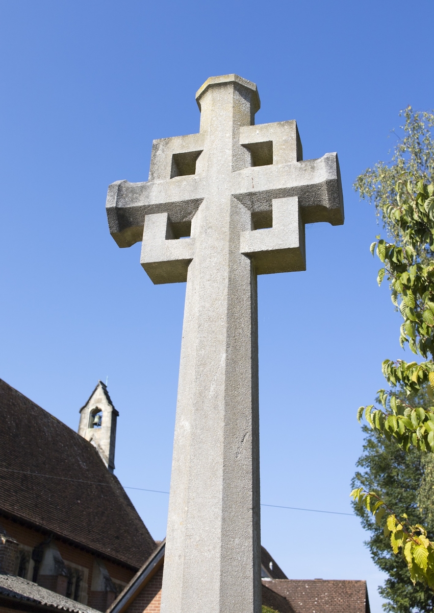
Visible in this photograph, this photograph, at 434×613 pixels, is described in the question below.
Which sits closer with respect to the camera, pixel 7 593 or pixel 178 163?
pixel 178 163

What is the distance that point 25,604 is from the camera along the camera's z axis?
13.9 meters

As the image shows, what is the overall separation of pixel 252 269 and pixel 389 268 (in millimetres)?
2076

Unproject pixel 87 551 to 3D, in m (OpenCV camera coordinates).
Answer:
(-4.55, 8.61, 21.20)

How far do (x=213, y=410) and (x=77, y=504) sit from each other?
71.5ft

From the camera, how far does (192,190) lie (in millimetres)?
3893

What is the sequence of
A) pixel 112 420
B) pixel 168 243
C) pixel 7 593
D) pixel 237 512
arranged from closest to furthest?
pixel 237 512 → pixel 168 243 → pixel 7 593 → pixel 112 420

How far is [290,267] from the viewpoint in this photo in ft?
12.4

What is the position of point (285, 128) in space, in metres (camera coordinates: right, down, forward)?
(0.45, -1.17, 3.97)

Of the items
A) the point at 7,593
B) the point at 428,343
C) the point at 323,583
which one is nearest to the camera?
the point at 428,343

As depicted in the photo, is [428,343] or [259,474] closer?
[259,474]

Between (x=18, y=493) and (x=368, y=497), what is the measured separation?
57.3 feet

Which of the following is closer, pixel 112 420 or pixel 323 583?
pixel 323 583

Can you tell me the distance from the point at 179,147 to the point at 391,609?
25.9 m

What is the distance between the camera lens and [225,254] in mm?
3568

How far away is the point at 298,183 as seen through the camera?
12.2 feet

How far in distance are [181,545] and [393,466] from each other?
90.7 feet

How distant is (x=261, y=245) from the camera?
141 inches

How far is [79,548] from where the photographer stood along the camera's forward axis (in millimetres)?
20750

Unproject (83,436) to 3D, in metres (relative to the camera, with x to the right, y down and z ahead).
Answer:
(-7.17, 6.99, 32.50)

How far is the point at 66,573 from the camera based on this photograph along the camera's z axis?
19422 mm

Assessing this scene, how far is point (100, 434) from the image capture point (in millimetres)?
32188

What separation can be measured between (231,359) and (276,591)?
80.1ft
